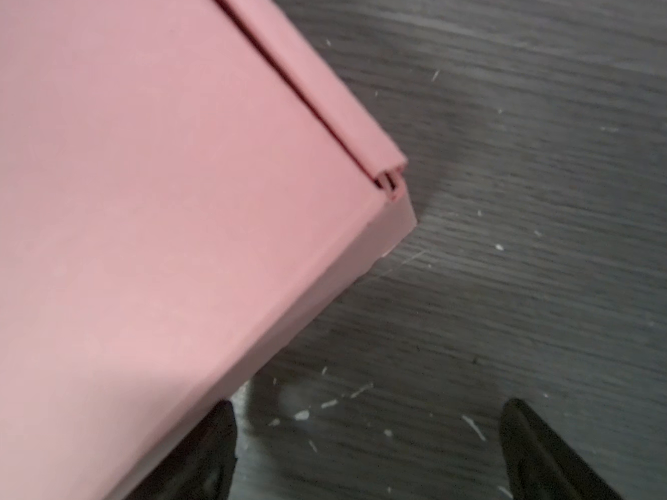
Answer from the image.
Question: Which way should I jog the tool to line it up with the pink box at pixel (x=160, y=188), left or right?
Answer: left

